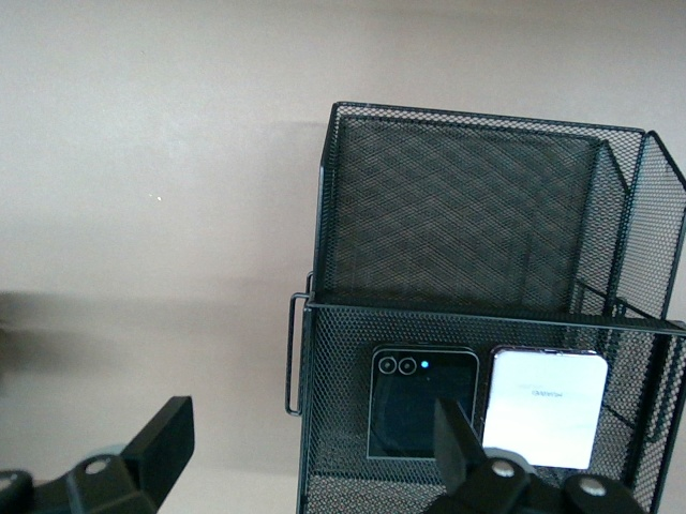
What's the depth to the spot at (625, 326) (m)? 0.258 m.
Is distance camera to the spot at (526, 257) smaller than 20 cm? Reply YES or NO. NO.
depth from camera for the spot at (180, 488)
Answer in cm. 45.8 cm.
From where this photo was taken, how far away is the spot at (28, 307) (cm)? 42.4 cm.
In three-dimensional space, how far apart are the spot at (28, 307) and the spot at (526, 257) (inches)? 19.9 in.
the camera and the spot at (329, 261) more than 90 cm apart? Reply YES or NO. NO.
